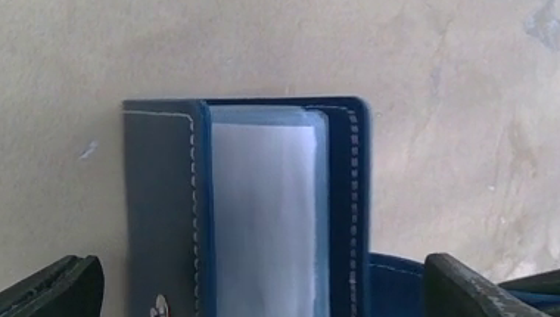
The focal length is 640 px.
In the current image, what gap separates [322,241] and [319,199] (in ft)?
0.04

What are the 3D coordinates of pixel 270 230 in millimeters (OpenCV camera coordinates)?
(-2, 18, 161)

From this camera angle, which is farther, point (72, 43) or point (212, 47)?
point (212, 47)

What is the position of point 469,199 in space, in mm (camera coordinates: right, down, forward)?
(87, 19, 290)

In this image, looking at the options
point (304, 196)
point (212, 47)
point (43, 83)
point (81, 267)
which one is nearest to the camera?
point (81, 267)

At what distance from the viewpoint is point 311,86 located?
0.24 metres

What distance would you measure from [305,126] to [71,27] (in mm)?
81

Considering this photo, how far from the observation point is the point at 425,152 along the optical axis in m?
0.27

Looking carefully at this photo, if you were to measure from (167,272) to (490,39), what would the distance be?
197 millimetres

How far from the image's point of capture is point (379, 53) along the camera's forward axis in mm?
254

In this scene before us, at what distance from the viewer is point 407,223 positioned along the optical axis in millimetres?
270

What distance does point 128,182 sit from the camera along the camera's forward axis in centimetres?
19.6

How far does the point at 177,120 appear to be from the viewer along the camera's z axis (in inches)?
5.99

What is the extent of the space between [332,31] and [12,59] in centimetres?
11.5

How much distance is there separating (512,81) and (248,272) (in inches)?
7.57

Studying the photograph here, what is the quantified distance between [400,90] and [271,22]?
67 mm

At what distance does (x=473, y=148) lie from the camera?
28.9cm

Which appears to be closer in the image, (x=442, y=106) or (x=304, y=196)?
(x=304, y=196)

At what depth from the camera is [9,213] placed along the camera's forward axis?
0.18 meters

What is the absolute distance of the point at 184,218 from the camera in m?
0.15

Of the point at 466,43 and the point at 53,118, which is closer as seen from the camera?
the point at 53,118

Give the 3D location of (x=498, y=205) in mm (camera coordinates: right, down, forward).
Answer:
(105, 23, 302)

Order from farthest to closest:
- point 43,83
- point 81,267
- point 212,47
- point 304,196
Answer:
point 212,47 > point 43,83 > point 304,196 > point 81,267
